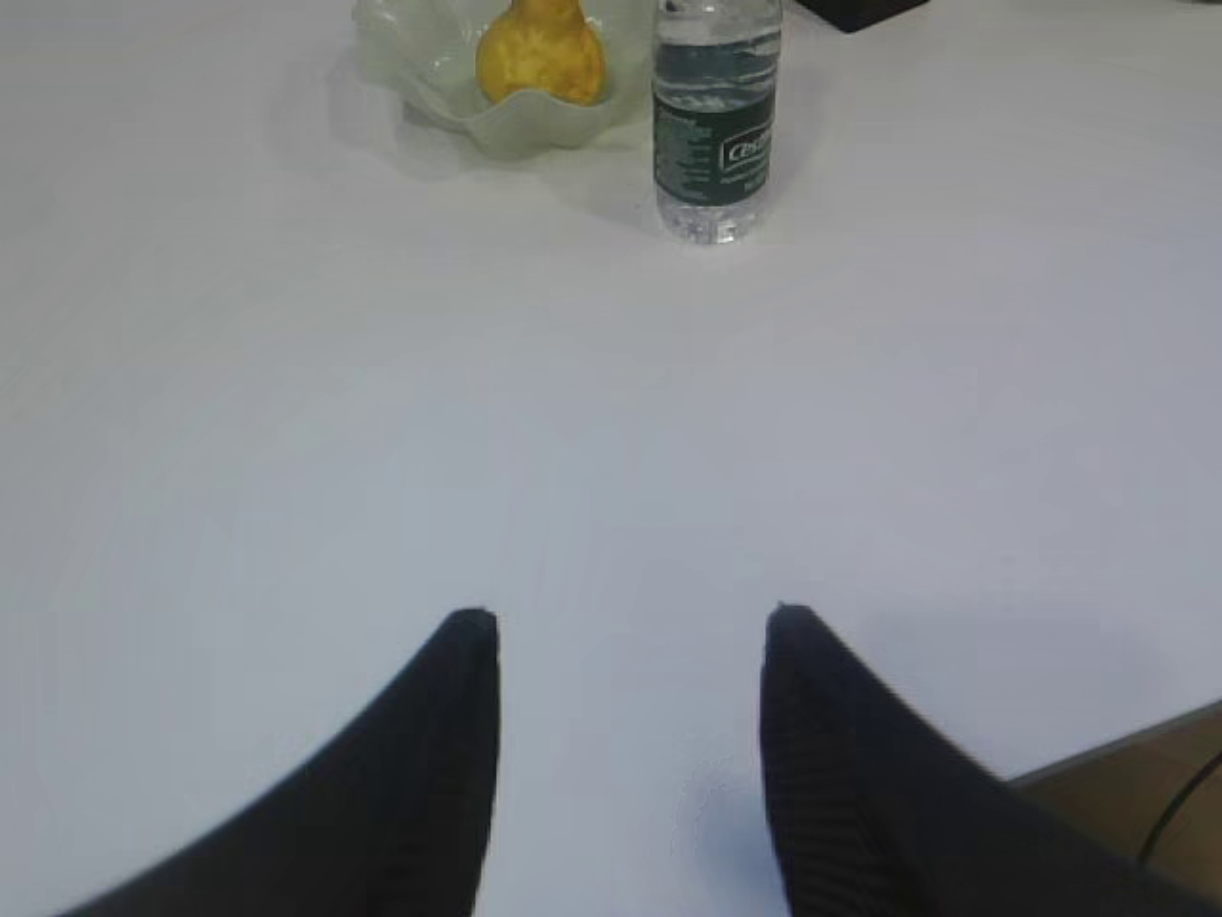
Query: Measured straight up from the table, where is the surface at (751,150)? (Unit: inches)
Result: about 2.1 inches
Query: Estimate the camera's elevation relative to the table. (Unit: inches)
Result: about 13.2 inches
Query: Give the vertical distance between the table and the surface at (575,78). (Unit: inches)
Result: about 1.5 inches
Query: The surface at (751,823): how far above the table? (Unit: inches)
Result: about 0.0 inches
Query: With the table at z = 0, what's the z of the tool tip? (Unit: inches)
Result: about 8.7 inches
